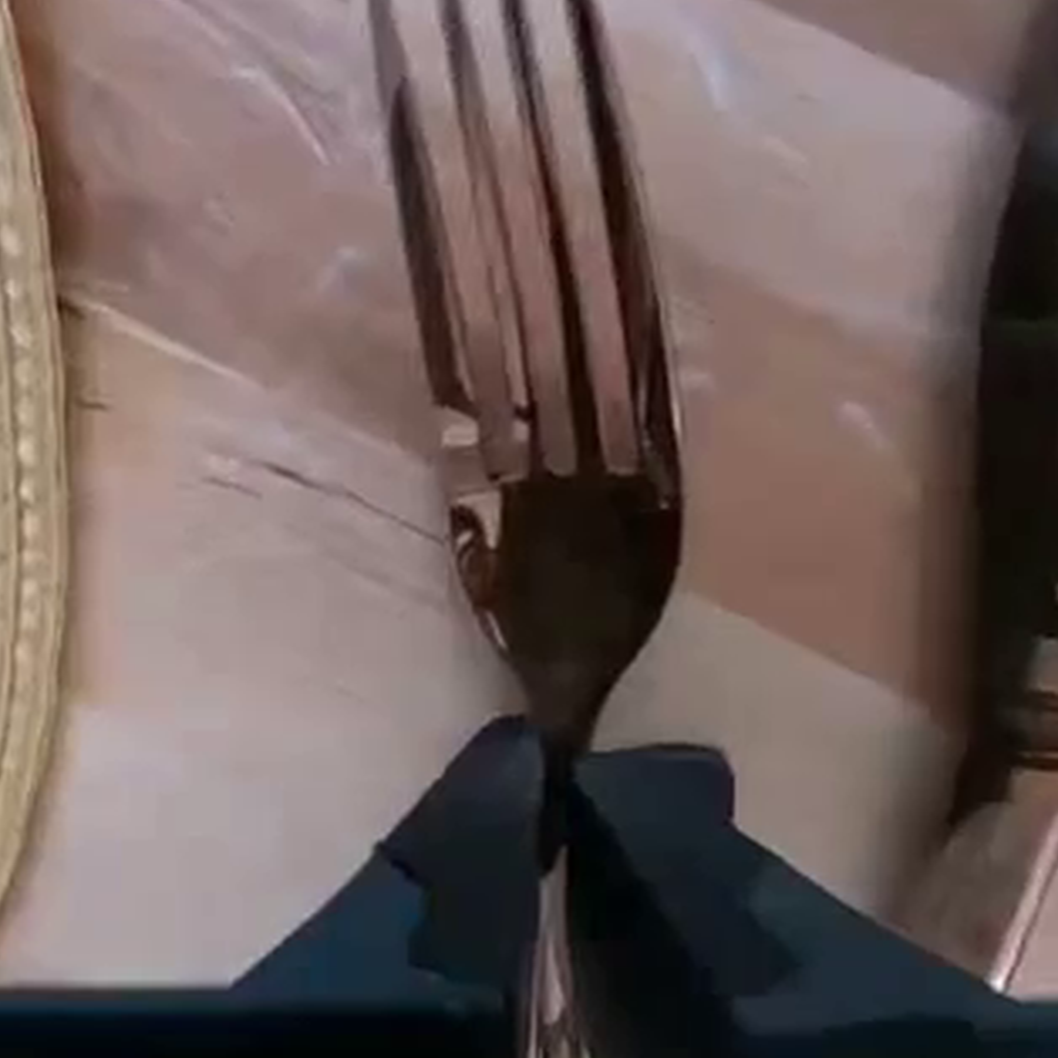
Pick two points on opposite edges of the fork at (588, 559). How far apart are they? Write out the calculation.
Real size ≈ 1.9 cm
Edges: (461, 576), (678, 548)
Size in the image = √((678 − 461)² + (576 − 548)²) = 219 px
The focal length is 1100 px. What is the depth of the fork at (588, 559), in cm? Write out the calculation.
Distance = focal length × real size / size in the image = 1100 × 1.9 / 219 = 9.5 cm
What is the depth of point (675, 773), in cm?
9.3
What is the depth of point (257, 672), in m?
0.11
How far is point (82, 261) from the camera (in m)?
0.10
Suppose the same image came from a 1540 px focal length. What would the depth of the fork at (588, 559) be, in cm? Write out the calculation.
Distance = focal length × real size / size in the image = 1540 × 1.9 / 219 = 13.4 cm
